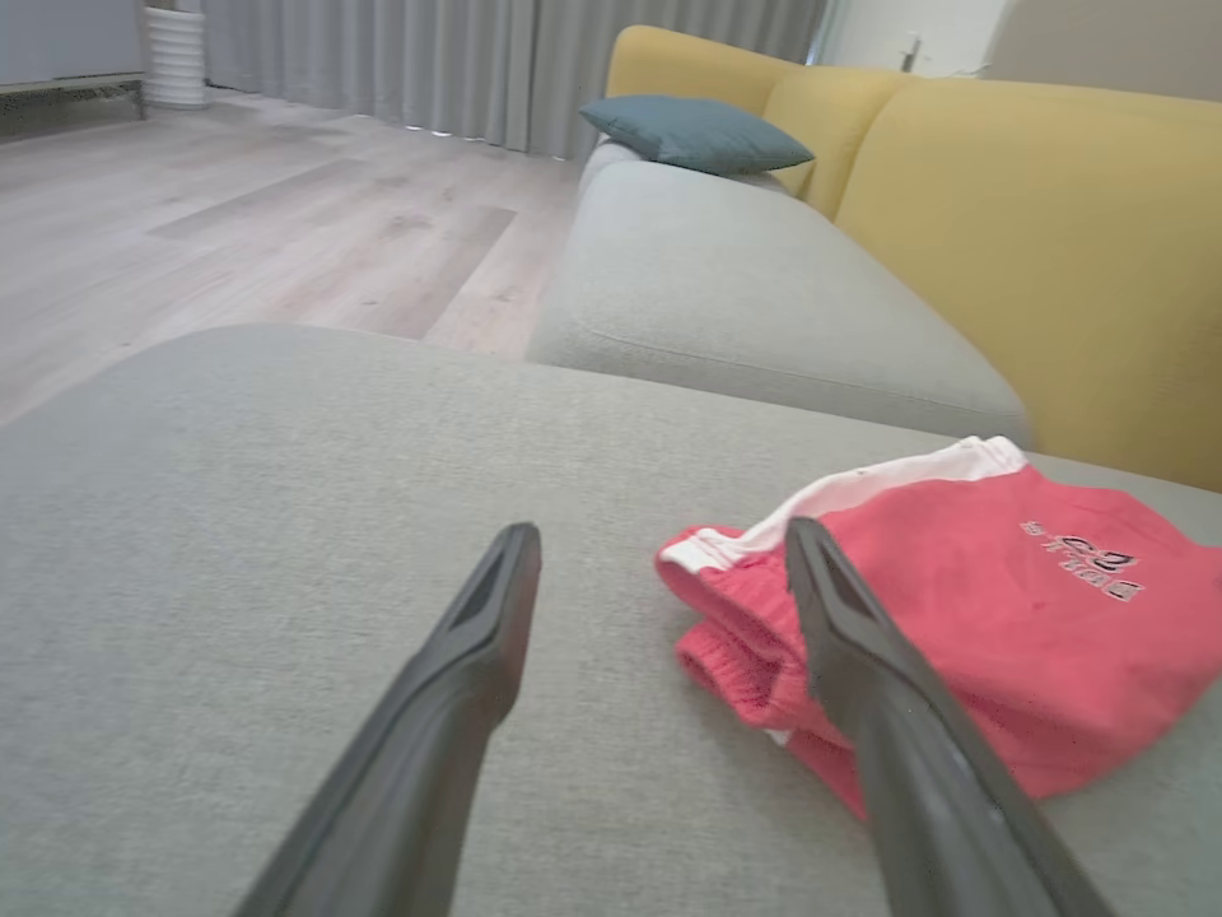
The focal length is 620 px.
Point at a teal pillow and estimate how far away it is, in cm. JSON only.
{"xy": [690, 135], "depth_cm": 151.1}
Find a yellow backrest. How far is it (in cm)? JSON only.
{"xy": [1116, 254], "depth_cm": 66.1}
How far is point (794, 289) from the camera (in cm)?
73.5
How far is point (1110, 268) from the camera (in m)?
0.663
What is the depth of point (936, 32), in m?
1.831
